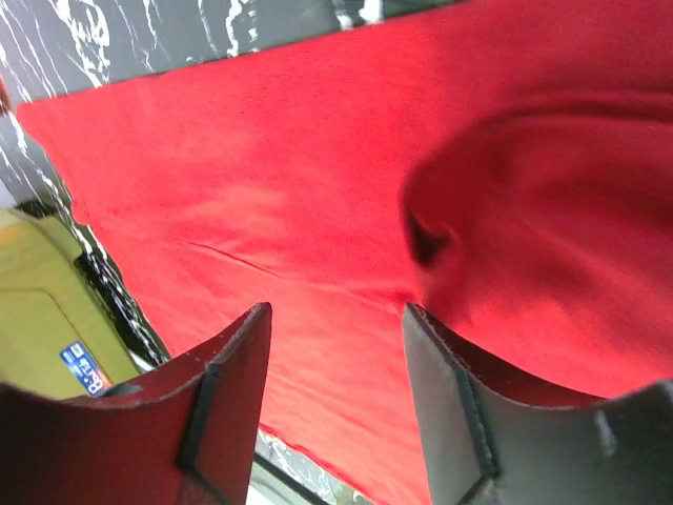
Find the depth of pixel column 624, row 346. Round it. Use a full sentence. From the lens, pixel column 624, row 346 is about 14cm away.
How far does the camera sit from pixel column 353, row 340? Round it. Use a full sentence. The range from the camera to pixel column 353, row 340 is 25cm.
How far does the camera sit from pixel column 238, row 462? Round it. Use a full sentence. Seen from the camera, pixel column 238, row 462 lies at a depth of 10cm.
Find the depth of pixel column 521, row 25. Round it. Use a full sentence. Pixel column 521, row 25 has a depth from the camera of 11cm.
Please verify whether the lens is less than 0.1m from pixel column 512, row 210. No
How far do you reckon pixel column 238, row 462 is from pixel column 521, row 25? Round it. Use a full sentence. The estimated distance from pixel column 521, row 25 to pixel column 238, row 462 is 13cm.
